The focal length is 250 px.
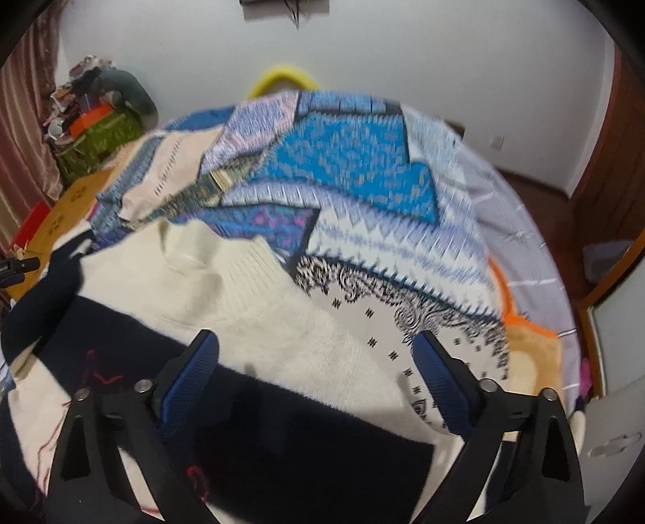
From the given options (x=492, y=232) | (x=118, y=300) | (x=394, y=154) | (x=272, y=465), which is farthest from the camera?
(x=394, y=154)

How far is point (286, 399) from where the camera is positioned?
141mm

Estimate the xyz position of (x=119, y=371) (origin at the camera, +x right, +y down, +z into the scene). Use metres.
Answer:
(-0.147, 0.078, 0.132)

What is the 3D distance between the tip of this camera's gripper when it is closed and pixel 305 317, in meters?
0.038

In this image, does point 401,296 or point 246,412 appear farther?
point 401,296

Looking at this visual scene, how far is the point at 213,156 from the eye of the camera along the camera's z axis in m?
0.427

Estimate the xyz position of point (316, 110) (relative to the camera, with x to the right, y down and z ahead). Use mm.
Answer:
(3, -327, 444)

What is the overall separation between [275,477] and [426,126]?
601 mm

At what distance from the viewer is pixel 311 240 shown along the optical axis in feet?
0.759

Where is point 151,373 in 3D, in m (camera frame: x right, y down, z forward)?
(-0.113, 0.073, 0.133)

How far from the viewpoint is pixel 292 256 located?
21.4cm

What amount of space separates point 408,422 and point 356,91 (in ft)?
4.509

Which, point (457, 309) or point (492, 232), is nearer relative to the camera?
point (457, 309)

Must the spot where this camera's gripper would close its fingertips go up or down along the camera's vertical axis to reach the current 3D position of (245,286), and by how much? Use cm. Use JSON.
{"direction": "up", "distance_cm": 2.3}

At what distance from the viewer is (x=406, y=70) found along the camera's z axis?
0.900 meters

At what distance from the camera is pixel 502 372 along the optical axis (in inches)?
7.09

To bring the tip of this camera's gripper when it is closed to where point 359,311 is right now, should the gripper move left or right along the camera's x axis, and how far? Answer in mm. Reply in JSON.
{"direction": "right", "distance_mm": 35}

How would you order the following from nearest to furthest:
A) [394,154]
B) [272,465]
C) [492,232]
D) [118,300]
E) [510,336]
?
[272,465] → [118,300] → [510,336] → [492,232] → [394,154]

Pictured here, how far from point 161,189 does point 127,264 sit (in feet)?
1.057

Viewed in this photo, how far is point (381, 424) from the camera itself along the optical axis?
0.458 feet

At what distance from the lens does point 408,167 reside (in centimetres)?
33.9

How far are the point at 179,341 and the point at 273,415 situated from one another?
8.1 cm

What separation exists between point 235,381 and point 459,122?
156.9 centimetres

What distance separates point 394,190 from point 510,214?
0.221 metres

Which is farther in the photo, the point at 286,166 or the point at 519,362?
the point at 286,166

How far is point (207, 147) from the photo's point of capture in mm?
451

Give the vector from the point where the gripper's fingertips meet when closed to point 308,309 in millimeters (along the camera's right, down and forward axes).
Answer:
(-6, -8, 39)
